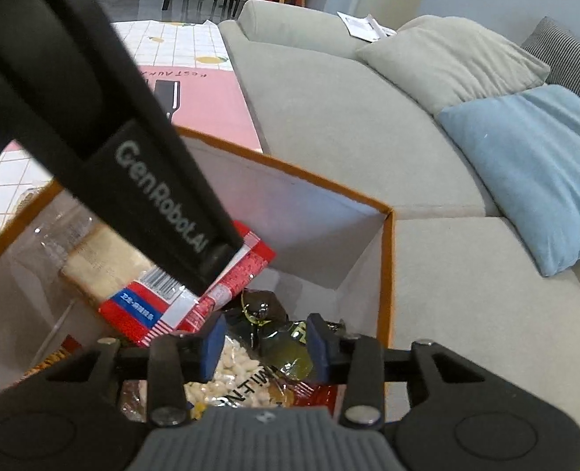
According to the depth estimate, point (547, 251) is 0.41 m from the camera.
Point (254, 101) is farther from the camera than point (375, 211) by 0.30 m.
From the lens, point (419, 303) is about 0.33 m away.
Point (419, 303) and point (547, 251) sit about 0.29 m from each other.
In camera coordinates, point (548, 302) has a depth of 0.38 m.
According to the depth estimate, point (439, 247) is 0.40 m from the camera.
